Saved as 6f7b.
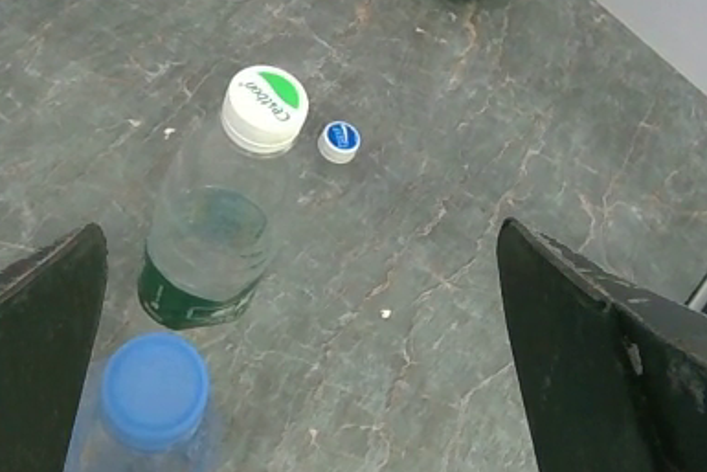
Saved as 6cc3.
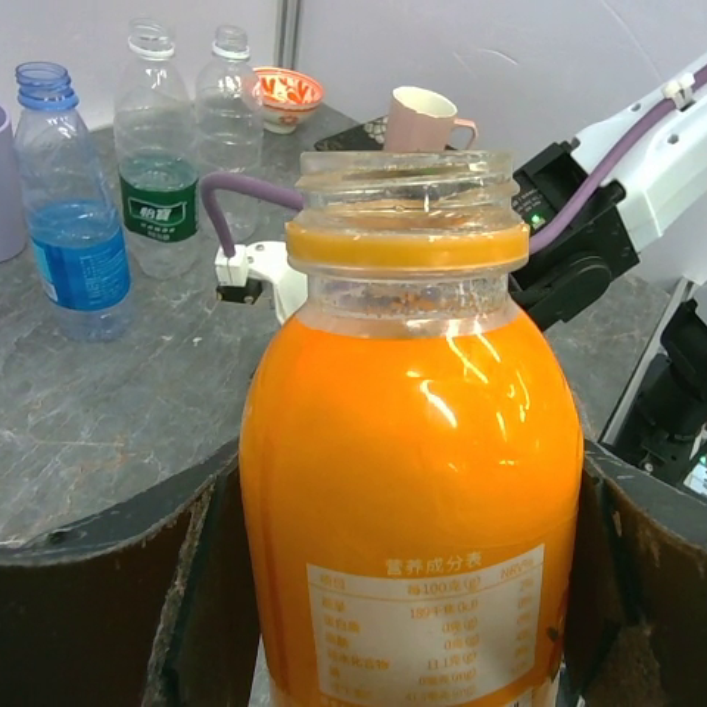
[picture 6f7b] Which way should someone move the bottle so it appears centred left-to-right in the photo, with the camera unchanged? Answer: Right
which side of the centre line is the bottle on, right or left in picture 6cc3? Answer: Left
